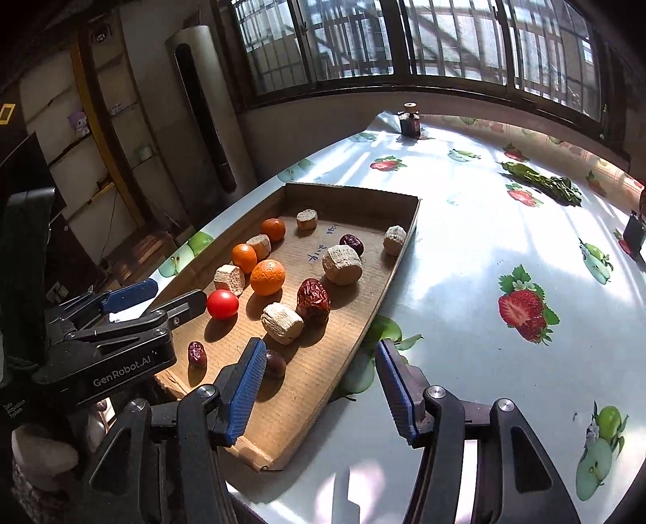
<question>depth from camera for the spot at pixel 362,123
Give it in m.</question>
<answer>1.24</answer>
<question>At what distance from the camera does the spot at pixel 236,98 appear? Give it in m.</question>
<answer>1.55</answer>
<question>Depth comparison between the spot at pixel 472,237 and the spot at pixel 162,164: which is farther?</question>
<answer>spot at pixel 162,164</answer>
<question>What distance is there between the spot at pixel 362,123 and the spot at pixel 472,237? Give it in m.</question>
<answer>1.31</answer>
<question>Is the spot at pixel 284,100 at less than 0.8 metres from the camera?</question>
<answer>no</answer>
